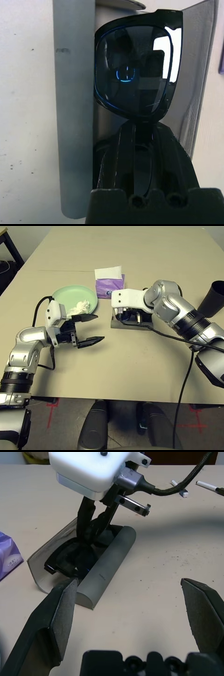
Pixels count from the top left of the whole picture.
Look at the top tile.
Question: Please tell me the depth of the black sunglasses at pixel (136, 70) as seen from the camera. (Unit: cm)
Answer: Around 10.4 centimetres

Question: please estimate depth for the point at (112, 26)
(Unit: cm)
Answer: Around 9.9 centimetres

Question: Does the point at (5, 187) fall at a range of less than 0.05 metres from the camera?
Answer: No

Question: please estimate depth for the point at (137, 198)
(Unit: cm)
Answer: Around 6.2 centimetres

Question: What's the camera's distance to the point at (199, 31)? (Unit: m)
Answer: Around 0.102 metres

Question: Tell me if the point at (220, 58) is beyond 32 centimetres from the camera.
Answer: No

